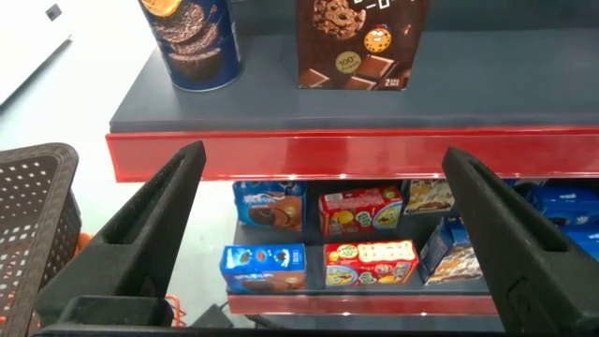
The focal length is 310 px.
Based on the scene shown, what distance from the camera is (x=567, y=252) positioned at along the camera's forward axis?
7.6 centimetres

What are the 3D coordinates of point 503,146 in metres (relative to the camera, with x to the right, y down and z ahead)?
(0.151, -0.019, 0.225)

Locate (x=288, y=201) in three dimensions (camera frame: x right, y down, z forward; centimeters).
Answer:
(-1.9, 5.4, 54.3)

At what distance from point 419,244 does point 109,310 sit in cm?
57.1

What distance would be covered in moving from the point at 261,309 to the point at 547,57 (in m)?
0.509

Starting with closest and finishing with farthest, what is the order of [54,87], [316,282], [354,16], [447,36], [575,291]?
1. [575,291]
2. [354,16]
3. [447,36]
4. [316,282]
5. [54,87]

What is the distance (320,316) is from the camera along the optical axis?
0.529m

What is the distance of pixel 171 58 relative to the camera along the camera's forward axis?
0.760ft

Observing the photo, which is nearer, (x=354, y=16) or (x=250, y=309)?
(x=354, y=16)

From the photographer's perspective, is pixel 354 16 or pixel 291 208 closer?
pixel 354 16

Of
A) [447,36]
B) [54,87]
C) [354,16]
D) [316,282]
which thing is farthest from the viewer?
[54,87]

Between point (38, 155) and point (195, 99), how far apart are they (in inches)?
6.65

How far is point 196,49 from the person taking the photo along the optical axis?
0.225m

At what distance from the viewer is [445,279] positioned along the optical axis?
1.644 feet

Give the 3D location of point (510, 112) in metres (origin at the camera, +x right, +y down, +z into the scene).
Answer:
(0.157, -0.043, 0.225)

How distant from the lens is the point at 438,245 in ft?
1.475

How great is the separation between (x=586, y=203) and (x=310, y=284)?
44.6cm

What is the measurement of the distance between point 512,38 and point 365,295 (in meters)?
0.406

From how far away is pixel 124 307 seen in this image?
63 mm

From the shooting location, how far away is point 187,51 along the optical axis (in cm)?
22.5

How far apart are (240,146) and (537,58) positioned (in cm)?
27.4

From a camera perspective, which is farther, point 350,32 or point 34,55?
point 34,55

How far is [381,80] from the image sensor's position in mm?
235
